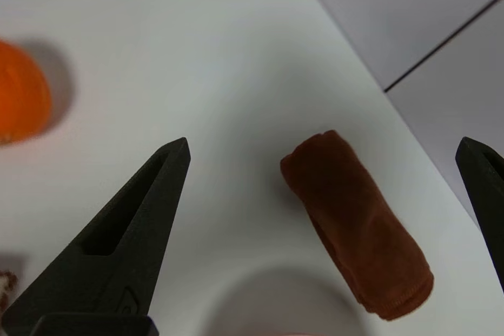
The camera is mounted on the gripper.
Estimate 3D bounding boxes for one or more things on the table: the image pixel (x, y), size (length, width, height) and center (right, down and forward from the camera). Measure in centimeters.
brown folded cloth: [386, 271], [15.2, 6.1, 6.1], [8.1, 4.8, 28.8] cm

